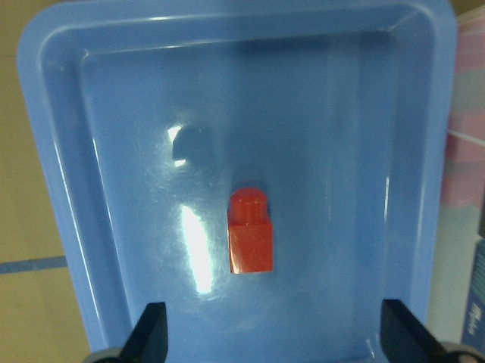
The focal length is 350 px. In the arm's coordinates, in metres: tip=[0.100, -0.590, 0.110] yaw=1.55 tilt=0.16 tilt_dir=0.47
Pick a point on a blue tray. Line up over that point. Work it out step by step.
Blue tray: pixel (114, 151)
Going straight down, the gripper lands at: (254, 237)
Error right in the image ≈ -0.094 m
Error up in the image ≈ 0.058 m
Image right, in the arm's axes = (cos(yaw), sin(yaw)) = (cos(1.55), sin(1.55)) = (0.021, 1.000)
Image up, in the arm's axes = (-sin(yaw), cos(yaw)) = (-1.000, 0.021)
Move = error right · image right + error up · image up = -0.094 · (0.021, 1.000) + 0.058 · (-1.000, 0.021) = (-0.060, -0.093) m
New position = tip + move = (0.100, -0.590) + (-0.060, -0.093) = (0.040, -0.683) m
Length of the move = √((-0.060)² + (-0.093)²) = 0.111 m
Lined up to begin with (within 0.02 m)? 0.111 ≥ 0.02, so no
